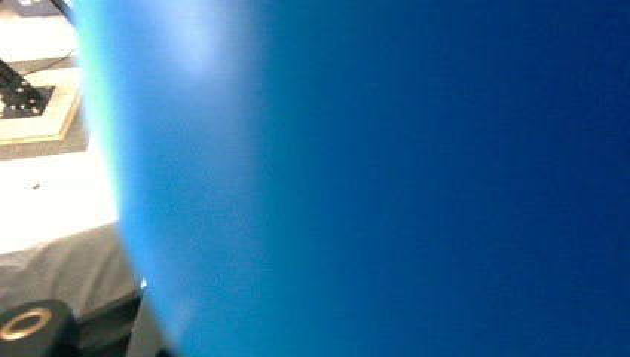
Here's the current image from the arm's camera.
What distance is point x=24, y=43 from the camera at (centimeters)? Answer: 138.9
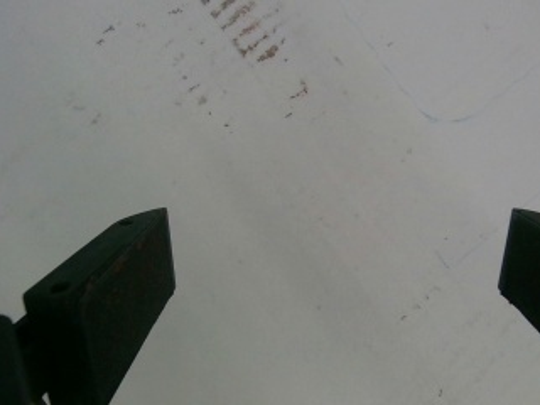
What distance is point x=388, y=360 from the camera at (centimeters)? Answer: 23.5
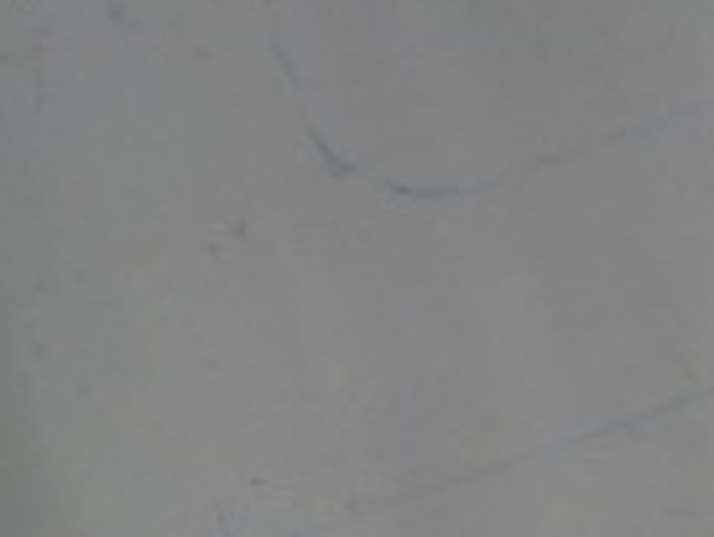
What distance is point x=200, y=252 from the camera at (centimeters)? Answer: 28.0
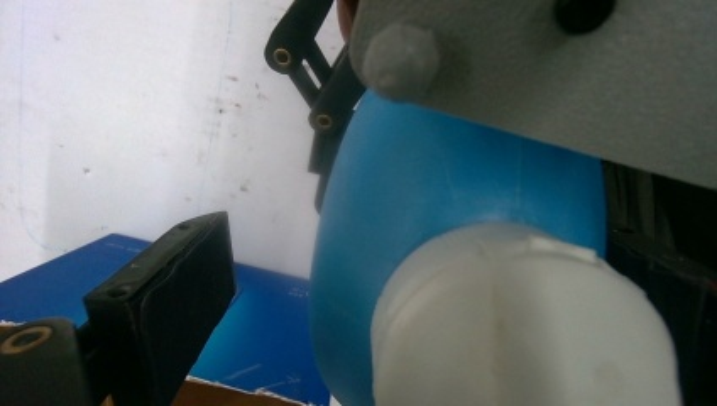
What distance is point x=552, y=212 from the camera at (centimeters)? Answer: 6.2
